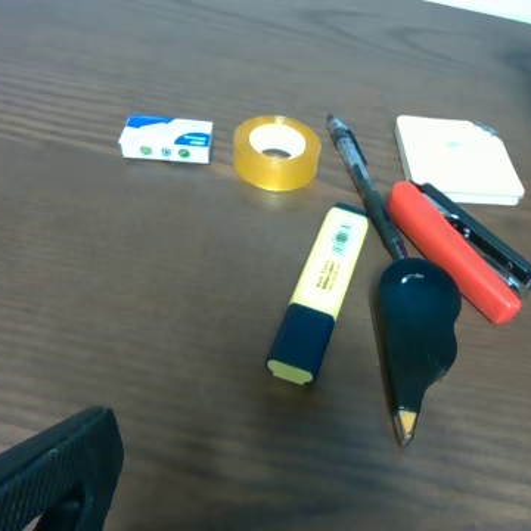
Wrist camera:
In standard pixel coordinates, does the white eraser @ <158, 137> have a smaller x-coordinate than the yellow tape roll @ <276, 142>?
Yes.
Starting your eye at the yellow tape roll @ <276, 142> in the image and moving it to the white eraser @ <158, 137>, does your gaze move right or left?
Left.
